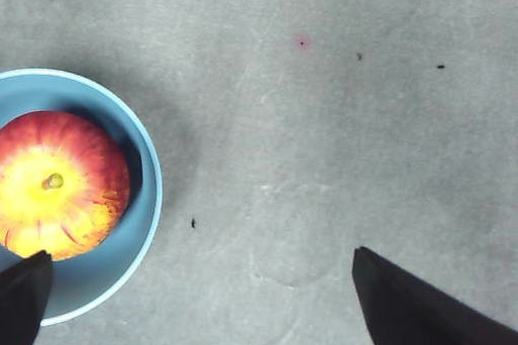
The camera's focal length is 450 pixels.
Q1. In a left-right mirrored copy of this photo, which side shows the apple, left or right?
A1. Right

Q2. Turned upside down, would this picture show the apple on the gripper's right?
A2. Yes

